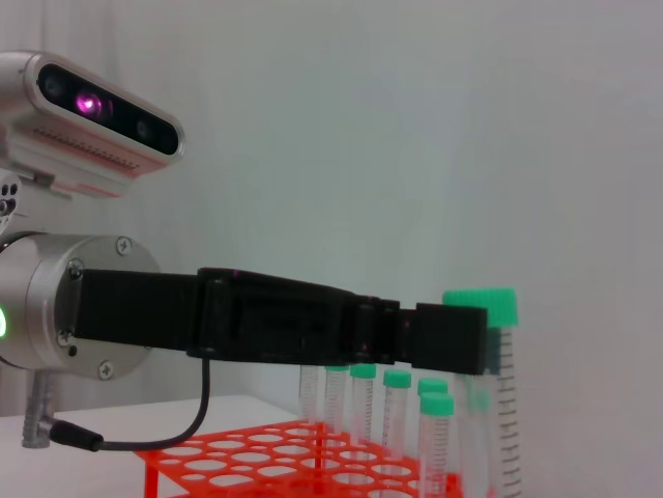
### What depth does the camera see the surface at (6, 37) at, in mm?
1216 mm

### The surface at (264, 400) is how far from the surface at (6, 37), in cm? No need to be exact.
89 cm

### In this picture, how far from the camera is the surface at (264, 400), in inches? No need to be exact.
33 in

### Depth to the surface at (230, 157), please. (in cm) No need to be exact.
89 cm

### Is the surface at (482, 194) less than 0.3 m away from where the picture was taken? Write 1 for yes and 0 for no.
0

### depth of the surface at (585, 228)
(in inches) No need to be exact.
20 in

